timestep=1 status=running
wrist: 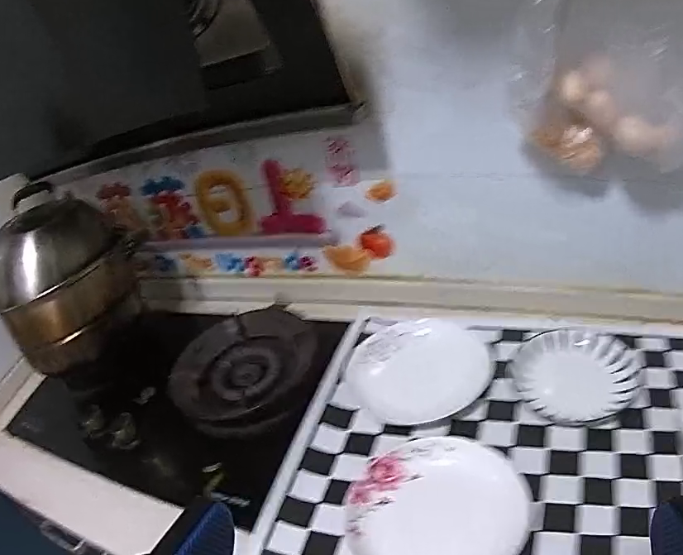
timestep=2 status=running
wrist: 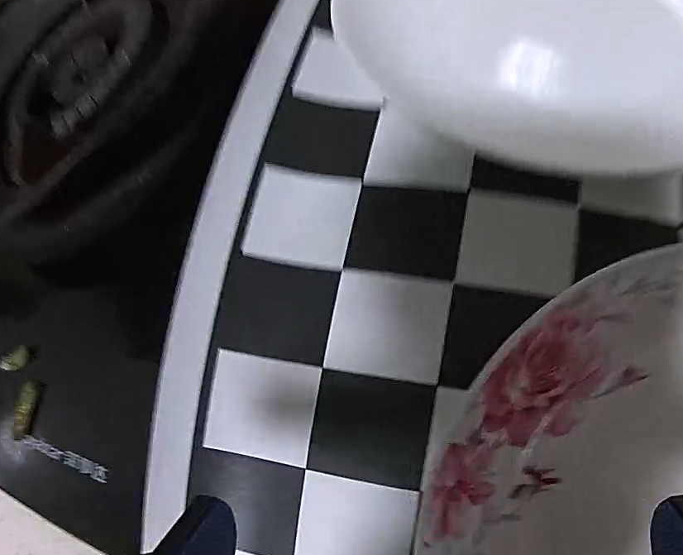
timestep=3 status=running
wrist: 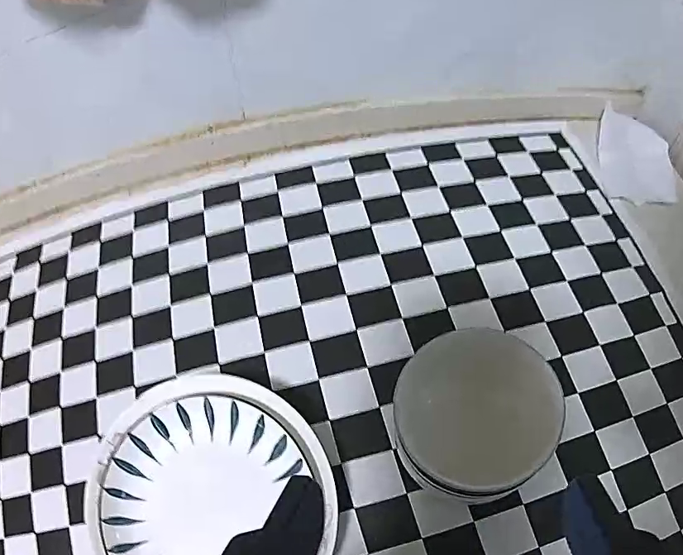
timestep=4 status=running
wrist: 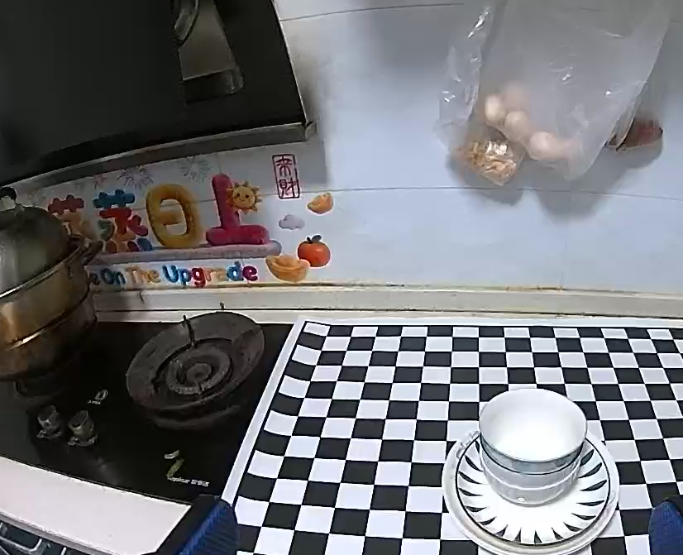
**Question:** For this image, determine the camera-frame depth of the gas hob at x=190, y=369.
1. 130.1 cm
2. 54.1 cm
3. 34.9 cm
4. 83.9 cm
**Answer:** 4

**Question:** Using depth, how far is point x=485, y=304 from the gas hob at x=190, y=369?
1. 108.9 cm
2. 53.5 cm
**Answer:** 2

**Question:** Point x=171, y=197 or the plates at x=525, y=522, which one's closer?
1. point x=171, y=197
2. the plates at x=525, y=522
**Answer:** 2

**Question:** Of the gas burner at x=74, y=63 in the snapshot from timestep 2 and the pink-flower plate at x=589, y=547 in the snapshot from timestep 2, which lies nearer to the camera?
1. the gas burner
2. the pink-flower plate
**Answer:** 2

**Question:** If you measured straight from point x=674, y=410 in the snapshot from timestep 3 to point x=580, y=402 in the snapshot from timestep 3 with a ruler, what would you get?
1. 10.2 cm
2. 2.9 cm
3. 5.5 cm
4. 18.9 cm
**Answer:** 1

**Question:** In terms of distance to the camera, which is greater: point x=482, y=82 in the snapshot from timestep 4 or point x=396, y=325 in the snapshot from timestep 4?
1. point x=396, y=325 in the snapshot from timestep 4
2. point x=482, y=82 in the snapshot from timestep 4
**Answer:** 1

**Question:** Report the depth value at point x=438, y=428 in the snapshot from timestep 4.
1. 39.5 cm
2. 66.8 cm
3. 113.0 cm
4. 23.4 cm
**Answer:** 2

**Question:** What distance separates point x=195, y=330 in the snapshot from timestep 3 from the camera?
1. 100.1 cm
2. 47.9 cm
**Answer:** 2

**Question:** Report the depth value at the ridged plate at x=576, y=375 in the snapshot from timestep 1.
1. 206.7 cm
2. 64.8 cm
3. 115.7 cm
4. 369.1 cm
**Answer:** 2

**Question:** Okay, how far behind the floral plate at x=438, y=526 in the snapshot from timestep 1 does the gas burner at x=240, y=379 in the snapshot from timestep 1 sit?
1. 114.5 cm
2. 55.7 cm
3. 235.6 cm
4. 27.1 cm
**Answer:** 4

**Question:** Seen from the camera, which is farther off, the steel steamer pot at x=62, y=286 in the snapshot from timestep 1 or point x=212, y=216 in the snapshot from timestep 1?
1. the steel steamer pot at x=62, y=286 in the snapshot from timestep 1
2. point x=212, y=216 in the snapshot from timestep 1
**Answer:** 2

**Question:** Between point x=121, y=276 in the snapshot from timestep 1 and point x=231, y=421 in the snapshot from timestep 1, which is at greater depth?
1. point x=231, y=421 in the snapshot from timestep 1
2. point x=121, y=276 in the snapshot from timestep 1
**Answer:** 2

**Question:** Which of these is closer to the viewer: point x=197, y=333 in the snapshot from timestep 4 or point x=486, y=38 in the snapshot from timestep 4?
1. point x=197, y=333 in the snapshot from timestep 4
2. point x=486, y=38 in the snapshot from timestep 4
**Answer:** 2

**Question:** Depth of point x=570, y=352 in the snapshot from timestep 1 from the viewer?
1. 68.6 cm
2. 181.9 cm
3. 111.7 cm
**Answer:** 1

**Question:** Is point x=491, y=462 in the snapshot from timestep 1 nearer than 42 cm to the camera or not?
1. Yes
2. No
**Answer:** 2

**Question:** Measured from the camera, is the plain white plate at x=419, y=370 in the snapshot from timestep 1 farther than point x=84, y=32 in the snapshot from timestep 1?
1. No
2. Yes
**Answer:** 2

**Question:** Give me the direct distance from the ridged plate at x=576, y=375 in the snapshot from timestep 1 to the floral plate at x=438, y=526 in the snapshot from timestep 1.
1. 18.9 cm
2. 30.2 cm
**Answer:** 2

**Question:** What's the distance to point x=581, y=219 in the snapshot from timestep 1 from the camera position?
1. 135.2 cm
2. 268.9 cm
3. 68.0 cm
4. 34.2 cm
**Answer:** 3

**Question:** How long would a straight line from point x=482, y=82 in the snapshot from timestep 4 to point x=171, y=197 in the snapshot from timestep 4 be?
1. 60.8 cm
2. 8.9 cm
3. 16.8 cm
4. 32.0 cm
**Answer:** 1

